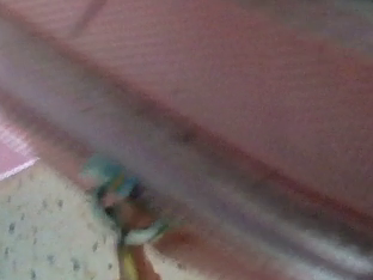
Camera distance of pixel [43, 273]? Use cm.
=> ~16.4 cm.
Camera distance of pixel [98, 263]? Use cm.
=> ~15.4 cm.
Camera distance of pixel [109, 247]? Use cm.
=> ~15.2 cm.
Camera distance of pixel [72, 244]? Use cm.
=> ~15.8 cm.
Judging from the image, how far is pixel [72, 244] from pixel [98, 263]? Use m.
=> ~0.012 m.
